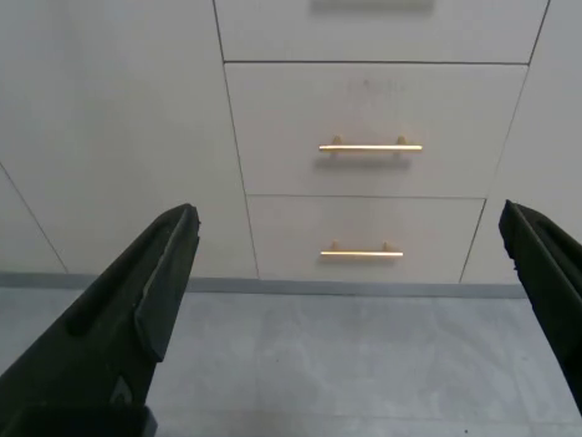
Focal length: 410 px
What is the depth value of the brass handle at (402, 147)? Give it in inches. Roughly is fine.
Roughly 25 inches.
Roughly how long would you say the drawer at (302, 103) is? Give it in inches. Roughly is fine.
Roughly 17 inches.
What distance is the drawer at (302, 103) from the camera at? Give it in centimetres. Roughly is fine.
Roughly 61 centimetres.
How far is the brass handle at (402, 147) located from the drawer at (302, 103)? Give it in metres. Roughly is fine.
Roughly 0.17 metres.
